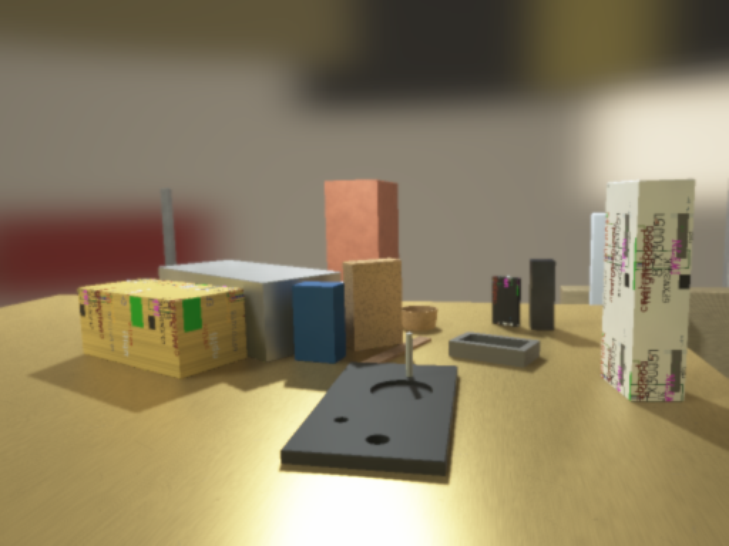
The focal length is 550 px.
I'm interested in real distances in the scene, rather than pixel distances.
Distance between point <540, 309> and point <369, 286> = 213 mm
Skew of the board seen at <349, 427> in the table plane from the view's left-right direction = 78 deg
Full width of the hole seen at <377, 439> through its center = 15 mm
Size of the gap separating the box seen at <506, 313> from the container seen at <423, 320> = 69 mm
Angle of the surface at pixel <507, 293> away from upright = 0 deg
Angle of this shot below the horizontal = 7 deg
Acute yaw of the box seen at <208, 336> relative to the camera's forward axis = 54 deg
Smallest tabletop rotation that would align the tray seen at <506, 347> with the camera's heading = 55 deg
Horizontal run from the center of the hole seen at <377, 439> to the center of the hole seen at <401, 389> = 92 mm
